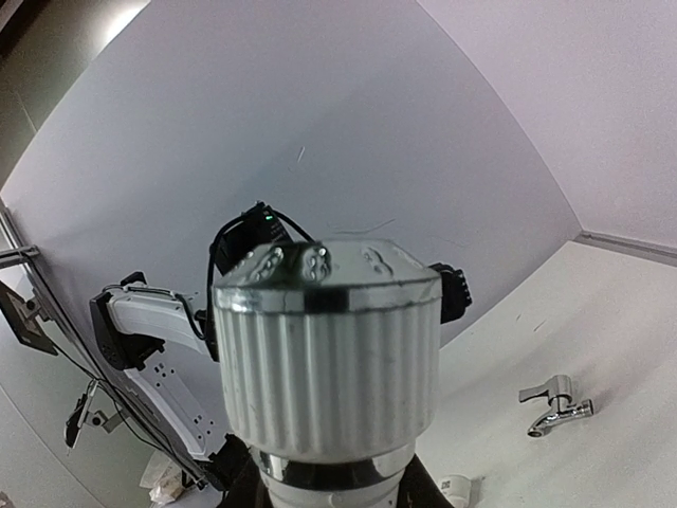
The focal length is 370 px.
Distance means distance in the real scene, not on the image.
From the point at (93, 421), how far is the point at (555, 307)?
They're about 109.3cm apart.
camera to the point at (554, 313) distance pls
48.8cm, roughly.
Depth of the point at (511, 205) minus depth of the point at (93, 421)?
About -12.0cm.
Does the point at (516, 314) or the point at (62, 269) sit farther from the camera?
The farther one is the point at (62, 269).
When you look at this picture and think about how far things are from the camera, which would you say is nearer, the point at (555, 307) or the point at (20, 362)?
I'd say the point at (555, 307).
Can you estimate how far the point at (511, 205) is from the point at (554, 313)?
The distance is about 24.5cm.
